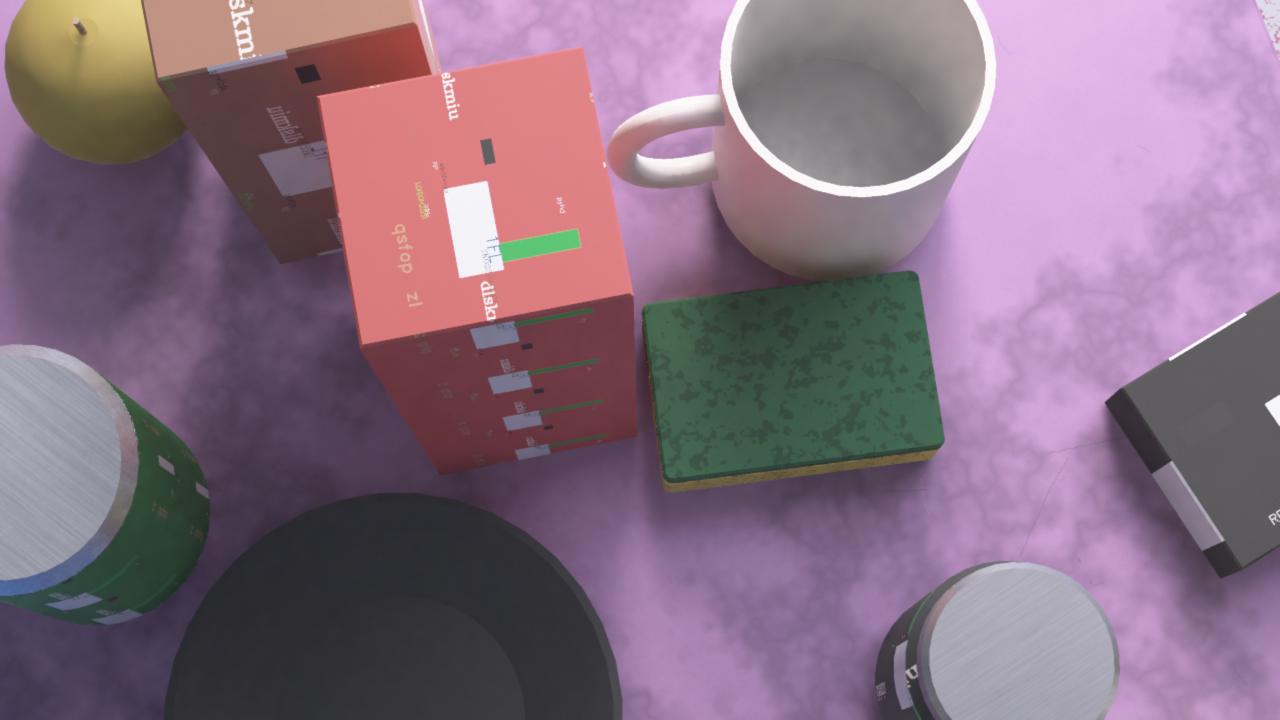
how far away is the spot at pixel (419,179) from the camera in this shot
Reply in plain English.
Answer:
The depth is 0.521 m.
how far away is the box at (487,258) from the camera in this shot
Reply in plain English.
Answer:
The depth is 0.517 m.
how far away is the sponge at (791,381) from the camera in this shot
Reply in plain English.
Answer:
The depth is 0.689 m.
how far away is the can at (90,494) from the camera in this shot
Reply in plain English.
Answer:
The depth is 0.599 m.
